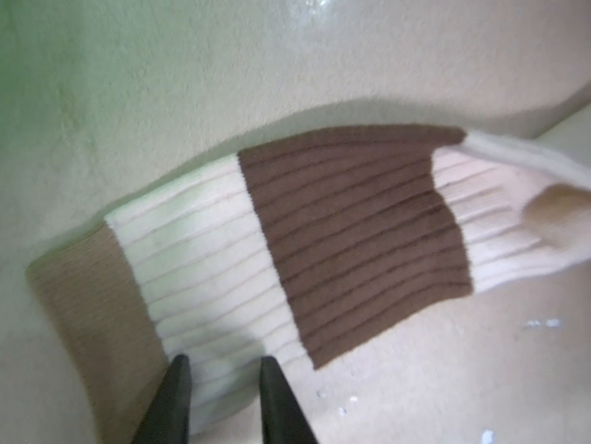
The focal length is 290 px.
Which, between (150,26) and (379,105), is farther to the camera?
(379,105)

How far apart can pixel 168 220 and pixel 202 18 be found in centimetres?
5.9

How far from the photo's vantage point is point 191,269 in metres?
0.090

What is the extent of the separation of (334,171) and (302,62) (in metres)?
0.035

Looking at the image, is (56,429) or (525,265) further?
(525,265)

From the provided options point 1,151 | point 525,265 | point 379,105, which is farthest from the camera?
point 525,265

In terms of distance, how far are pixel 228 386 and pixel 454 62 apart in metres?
0.129

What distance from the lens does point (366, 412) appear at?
0.116m

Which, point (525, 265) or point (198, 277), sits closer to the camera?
point (198, 277)

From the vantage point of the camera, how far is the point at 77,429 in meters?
0.083

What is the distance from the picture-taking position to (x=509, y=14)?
11.8 centimetres

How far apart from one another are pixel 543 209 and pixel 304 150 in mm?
88

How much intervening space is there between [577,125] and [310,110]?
0.101m

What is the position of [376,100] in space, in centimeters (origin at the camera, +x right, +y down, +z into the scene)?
(2.6, -3.8, 10.5)

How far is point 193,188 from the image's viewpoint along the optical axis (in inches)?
3.44

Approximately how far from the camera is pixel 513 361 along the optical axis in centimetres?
13.5

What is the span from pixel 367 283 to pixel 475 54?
0.084 metres

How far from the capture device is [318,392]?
0.358 feet

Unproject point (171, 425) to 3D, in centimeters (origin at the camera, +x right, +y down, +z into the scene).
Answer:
(-2.9, 4.4, 6.5)

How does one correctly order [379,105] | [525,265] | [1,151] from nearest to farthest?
[1,151]
[379,105]
[525,265]

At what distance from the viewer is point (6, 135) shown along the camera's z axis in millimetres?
68

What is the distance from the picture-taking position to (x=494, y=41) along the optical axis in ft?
0.385

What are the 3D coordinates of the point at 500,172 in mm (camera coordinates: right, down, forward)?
(69, -17, 119)
